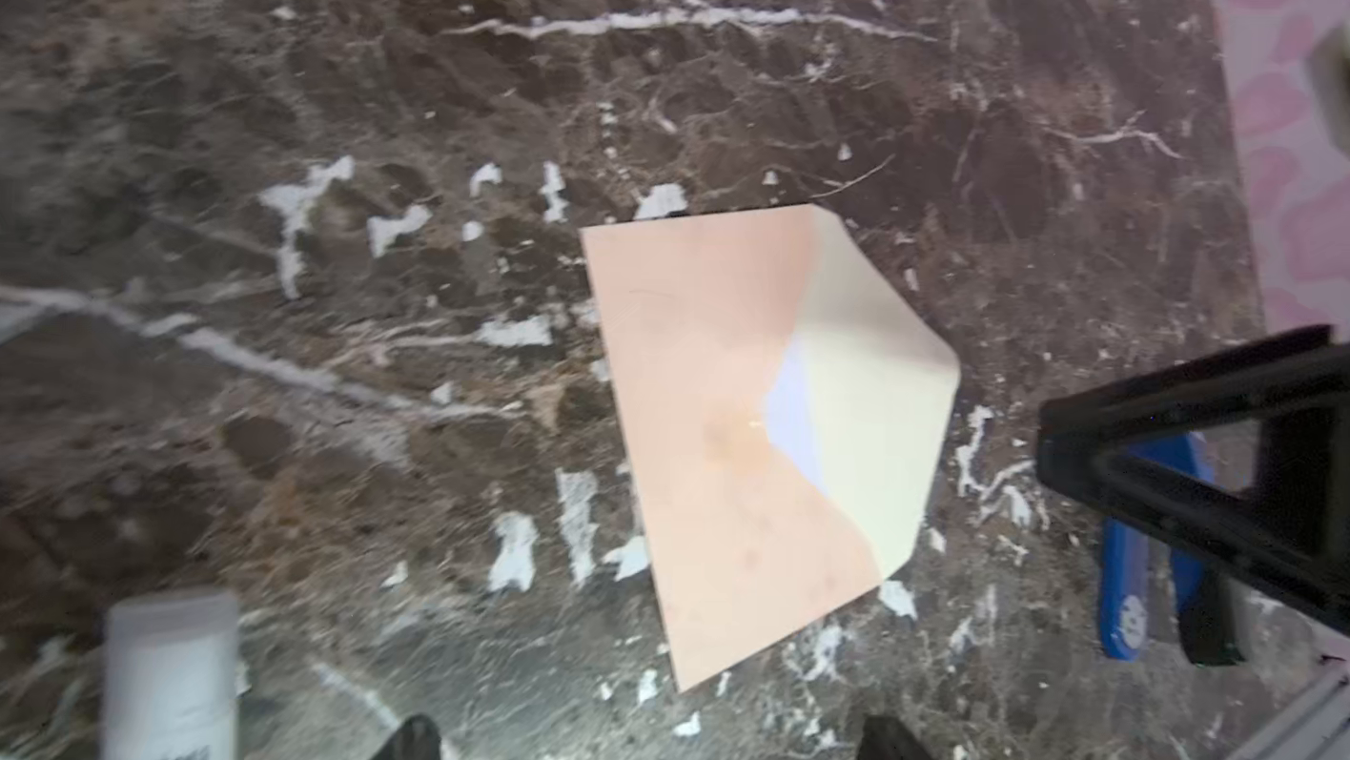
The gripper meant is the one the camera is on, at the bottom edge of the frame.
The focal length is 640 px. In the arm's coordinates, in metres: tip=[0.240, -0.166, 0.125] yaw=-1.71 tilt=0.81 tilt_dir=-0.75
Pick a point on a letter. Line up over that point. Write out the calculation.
Letter: pixel (797, 407)
Where the gripper would land: (438, 627)
Gap right in the image ≈ 0.140 m
Gap up in the image ≈ 0.071 m
Image right, in the arm's axes = (cos(yaw), sin(yaw)) = (cos(-1.71), sin(-1.71)) = (-0.139, -0.990)
Image up, in the arm's axes = (-sin(yaw), cos(yaw)) = (0.990, -0.139)
Move = gap right × image right + gap up × image up = 0.140 × (-0.139, -0.990) + 0.071 × (0.990, -0.139) = (0.051, -0.148) m
Target = tip + move = (0.240, -0.166) + (0.051, -0.148) = (0.291, -0.314) m
Distance to move = √(0.051² + (-0.148)²) = 0.157 m
Lined up already (within 0.02 m)? 0.157 ≥ 0.02, so no
